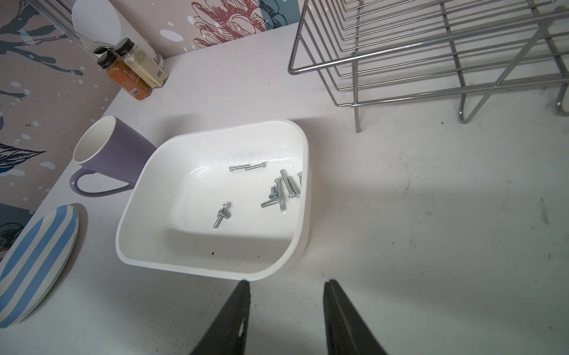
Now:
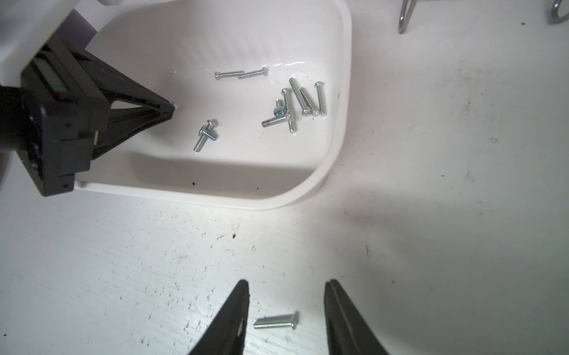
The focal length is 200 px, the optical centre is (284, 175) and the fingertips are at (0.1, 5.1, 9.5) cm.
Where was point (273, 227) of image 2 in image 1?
[270, 288]
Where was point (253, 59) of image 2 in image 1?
[256, 156]
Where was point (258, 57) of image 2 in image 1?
[259, 155]
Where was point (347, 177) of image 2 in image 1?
[323, 245]
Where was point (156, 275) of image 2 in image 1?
[183, 330]
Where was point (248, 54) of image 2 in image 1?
[252, 153]
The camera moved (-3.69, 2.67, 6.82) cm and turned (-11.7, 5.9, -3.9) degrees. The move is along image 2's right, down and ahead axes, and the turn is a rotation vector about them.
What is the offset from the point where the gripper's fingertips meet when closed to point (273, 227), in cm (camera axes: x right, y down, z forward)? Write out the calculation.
In image 1: (270, 288)
Lens distortion: small
Without the rotation = (270, 288) rotated by (11.7, -5.9, 3.9) degrees = (245, 238)
Parallax in x = 245 - 273 = -28 px
Pixels from centre = 245 - 284 = -39 px
Depth = (focal length × move right - pixels from centre × move ahead) / parallax = (200 × (-3.69) - (-39) × 6.82) / (-28) = (-738 - (-265.98)) / (-28) = -472.02 / (-28) = 16.9 cm
Right of the camera ≈ -1.0 cm
Down from the camera ≈ 4.1 cm
From the fingertips = (right, down, depth) - fingertips = (-1.0, 4.1, 16.9) - (0.1, 5.1, 9.5) = (-1.1, -1.0, 7.4) cm
Is that point where the fingertips would close? no
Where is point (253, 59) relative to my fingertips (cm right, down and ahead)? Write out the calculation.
In image 1: (256, 156)
Lens distortion: small, but non-square pixels can throw off triangulation
Depth by eye ≈ 21.8 cm
Right of the camera ≈ -3.4 cm
Down from the camera ≈ -11.8 cm
From the fingertips = (right, down, depth) - fingertips = (-3.4, -11.8, 21.8) - (0.1, 5.1, 9.5) = (-3.5, -16.9, 12.3) cm
Is that point where the fingertips would close? no
